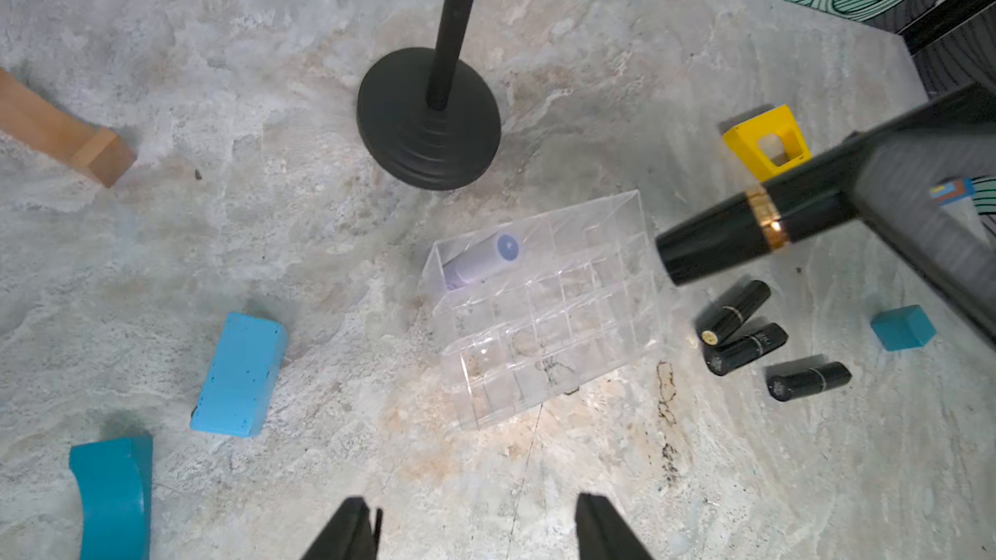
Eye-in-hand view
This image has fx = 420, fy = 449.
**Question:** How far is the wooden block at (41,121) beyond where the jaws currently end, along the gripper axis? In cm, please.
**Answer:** That'd be 19.0 cm.

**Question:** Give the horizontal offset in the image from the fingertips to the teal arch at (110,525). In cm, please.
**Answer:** That's 17.8 cm to the left.

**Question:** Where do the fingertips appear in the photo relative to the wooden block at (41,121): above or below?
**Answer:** In the photo, the fingertips are below the wooden block at (41,121).

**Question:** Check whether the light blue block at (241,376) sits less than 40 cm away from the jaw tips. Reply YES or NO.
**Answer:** YES

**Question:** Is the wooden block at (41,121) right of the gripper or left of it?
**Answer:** It's left for the wooden block at (41,121).

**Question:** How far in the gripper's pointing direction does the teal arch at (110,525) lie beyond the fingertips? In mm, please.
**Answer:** 68 mm ahead.

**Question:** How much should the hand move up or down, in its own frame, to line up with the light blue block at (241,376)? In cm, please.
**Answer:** Go 5.1 cm down.

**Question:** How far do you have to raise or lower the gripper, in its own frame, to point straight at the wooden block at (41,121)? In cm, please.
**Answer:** The gripper should go 5.7 cm up.

